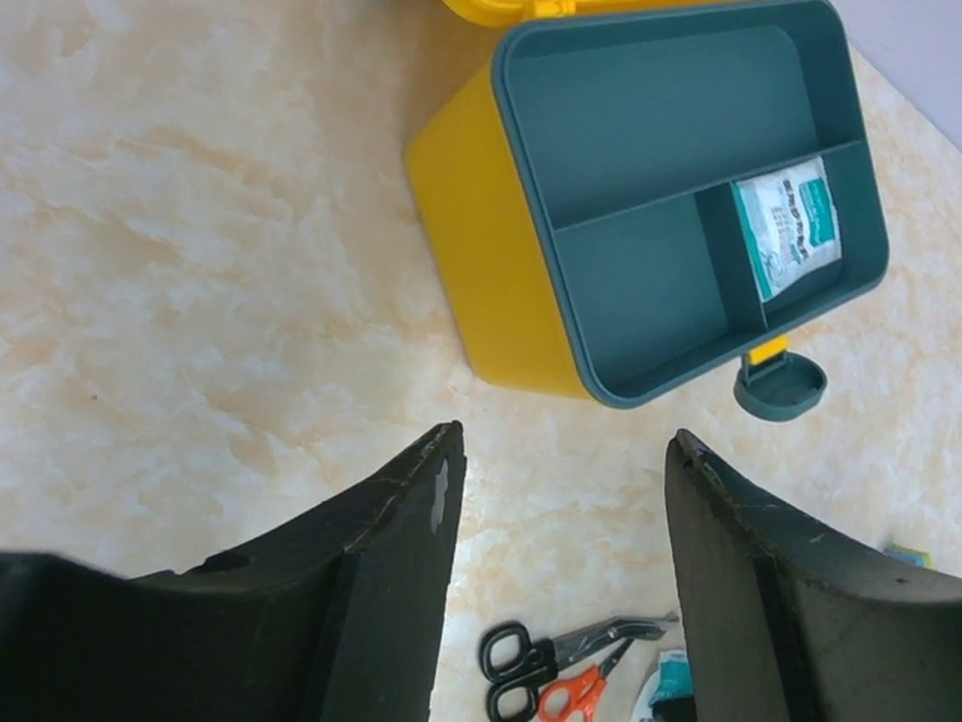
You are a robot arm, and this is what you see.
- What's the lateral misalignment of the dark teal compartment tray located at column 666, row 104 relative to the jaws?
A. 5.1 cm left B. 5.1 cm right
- B
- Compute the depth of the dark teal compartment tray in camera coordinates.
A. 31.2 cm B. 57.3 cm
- A
